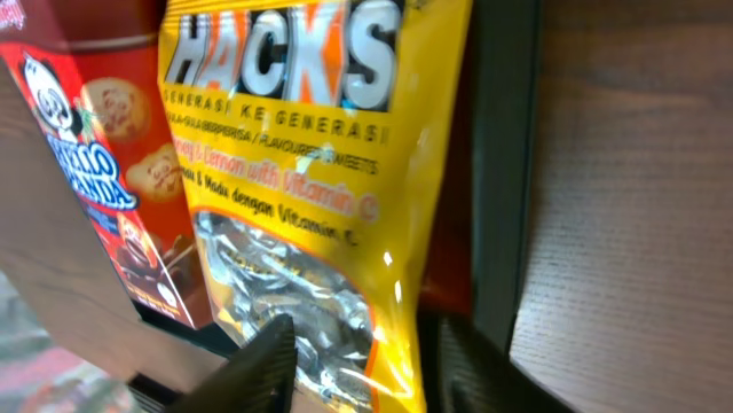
What's the sideways direction that gets the gripper in line with the yellow bag located at 309,84?
a: right
b: left
Answer: b
The yellow bag located at 309,84 stays put; if you carried the Hello Panda box located at 77,44 there, would you move it right or left across the image?
a: left
b: right
Answer: b
Gripper should close in on the yellow bag located at 309,84. Down or up in the image?
a: up
b: down
Answer: a
